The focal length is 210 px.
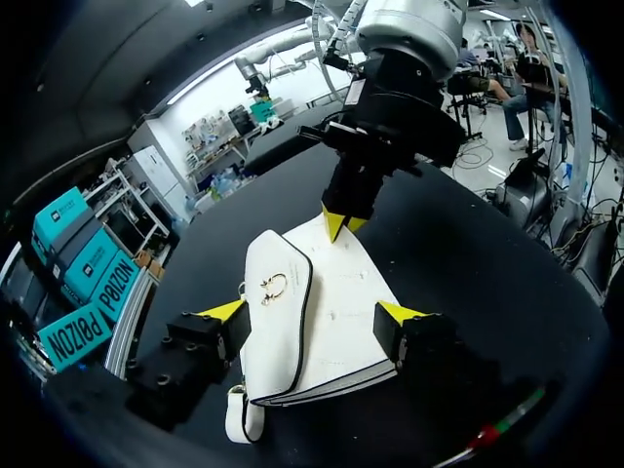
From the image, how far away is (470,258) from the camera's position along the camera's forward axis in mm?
166

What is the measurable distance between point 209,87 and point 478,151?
5590 millimetres

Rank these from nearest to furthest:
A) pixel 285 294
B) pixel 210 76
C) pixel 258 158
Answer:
pixel 285 294 → pixel 258 158 → pixel 210 76

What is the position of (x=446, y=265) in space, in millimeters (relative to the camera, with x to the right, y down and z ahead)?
(138, 34, 178)

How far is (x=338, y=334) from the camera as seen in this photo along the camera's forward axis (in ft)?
0.45

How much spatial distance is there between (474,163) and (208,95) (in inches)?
219.01

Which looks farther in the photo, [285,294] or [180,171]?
[180,171]

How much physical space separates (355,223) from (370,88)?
0.14m

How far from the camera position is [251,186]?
67.7 cm

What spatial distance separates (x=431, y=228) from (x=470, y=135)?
2.55 metres

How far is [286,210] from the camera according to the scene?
41.9 cm

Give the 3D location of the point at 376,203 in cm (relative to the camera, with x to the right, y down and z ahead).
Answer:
(10.0, -4.5, 30.2)

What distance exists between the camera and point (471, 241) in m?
0.18

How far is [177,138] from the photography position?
14.106 feet

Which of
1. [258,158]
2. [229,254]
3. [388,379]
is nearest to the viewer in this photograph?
[388,379]

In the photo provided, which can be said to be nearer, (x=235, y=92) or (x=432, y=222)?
(x=432, y=222)

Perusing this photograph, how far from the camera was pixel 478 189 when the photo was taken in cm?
120.9

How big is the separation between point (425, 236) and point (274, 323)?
189mm

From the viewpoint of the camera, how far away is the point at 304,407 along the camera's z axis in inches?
5.34

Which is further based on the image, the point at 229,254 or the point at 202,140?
the point at 202,140

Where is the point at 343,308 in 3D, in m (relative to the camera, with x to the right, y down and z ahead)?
(0.025, 0.060, 0.155)

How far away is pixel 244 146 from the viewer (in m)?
4.52

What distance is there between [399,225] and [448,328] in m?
0.20
